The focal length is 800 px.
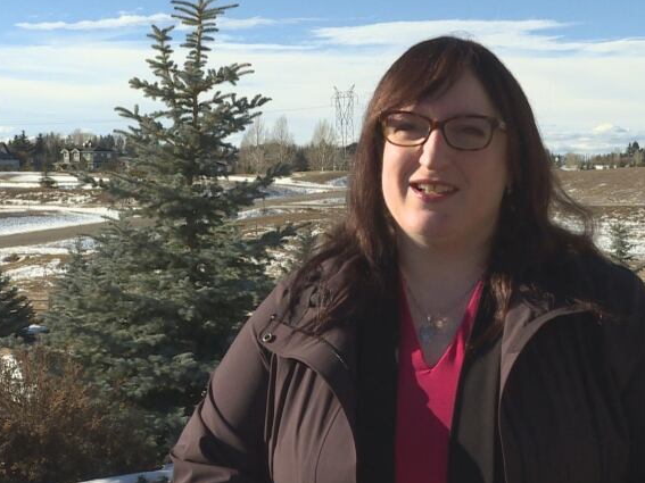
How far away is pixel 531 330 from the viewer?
5.69 ft

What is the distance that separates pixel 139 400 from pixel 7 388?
4.68ft

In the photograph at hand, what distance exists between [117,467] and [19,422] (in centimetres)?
83

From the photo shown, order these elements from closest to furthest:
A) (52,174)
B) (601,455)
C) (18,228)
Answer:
(601,455), (18,228), (52,174)

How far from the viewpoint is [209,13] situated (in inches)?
309

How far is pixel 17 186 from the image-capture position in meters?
64.9

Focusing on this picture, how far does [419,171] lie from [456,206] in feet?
0.40

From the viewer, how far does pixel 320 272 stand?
2.11 metres

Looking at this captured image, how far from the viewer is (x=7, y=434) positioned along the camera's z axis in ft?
19.0

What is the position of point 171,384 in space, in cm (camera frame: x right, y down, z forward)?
(-134, 127, 717)

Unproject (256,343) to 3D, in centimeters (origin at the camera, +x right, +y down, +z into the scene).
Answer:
(-16, 25, 195)

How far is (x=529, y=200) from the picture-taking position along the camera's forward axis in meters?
1.99

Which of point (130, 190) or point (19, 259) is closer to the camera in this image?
point (130, 190)

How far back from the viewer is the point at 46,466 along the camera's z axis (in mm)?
5867

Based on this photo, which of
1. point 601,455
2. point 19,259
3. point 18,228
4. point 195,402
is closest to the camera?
point 601,455

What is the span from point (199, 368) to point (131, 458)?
110cm

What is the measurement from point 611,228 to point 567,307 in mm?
16035

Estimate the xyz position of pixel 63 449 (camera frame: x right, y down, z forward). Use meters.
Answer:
(-1.87, 1.50, 5.89)

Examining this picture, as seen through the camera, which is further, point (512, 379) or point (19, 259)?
point (19, 259)

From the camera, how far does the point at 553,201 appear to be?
209cm

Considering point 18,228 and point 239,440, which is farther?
point 18,228

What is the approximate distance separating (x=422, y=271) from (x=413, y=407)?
0.36m

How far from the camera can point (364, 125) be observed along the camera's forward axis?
2039 millimetres
